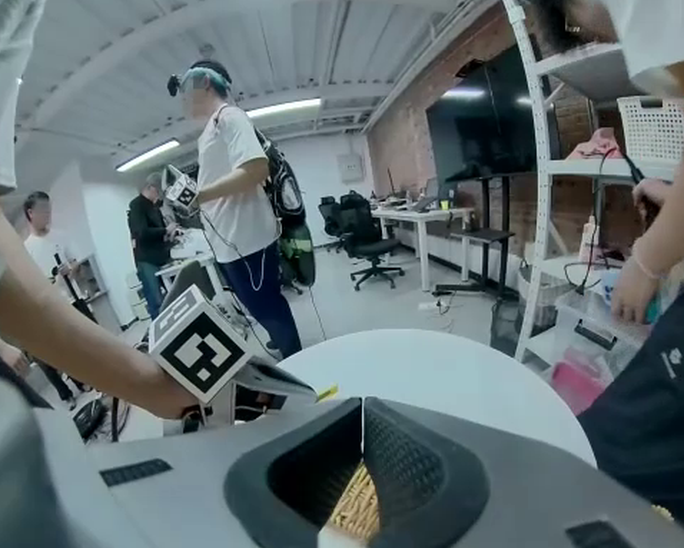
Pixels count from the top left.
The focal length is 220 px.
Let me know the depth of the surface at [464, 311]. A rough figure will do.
1.6 m

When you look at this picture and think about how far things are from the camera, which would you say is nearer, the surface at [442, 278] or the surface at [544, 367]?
The surface at [544, 367]

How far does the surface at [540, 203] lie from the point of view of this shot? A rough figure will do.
0.7 m

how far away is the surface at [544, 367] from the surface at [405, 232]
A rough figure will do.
3.1 m

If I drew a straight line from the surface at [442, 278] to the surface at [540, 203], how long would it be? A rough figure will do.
1.7 m

